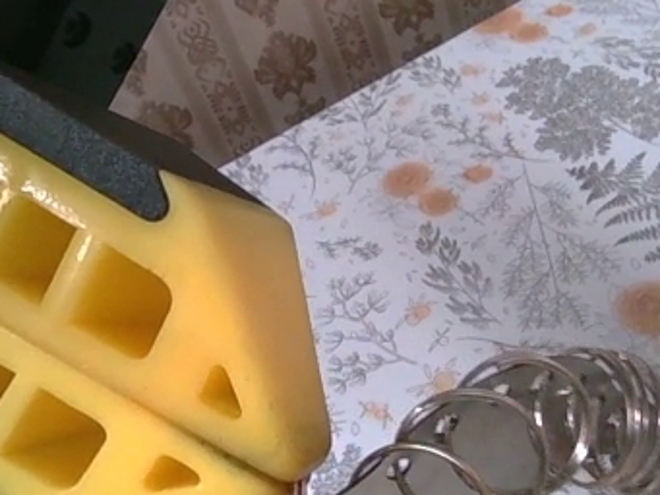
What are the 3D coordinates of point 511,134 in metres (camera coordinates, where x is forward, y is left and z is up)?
(0.604, -0.142, 0.089)

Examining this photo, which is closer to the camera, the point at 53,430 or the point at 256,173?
the point at 53,430

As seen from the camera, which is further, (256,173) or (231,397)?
(256,173)

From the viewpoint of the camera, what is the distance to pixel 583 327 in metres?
0.462

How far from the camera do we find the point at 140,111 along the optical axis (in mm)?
710

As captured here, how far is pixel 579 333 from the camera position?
0.459m

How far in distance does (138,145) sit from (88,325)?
2.3 centimetres

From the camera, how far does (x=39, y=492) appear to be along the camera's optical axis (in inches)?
3.48

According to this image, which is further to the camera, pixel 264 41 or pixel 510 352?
pixel 264 41

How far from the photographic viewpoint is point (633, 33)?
646 millimetres

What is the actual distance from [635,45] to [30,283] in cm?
64.0

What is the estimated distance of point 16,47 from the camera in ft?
0.408

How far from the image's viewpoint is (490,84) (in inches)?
25.86

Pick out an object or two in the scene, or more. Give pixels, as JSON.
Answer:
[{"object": "coiled silver-wire keyring", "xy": [540, 420]}]

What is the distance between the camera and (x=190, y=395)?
8.6cm

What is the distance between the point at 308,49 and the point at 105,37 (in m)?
0.638

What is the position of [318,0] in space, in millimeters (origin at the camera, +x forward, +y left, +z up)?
(727, 12, 237)

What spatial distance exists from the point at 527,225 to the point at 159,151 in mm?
465
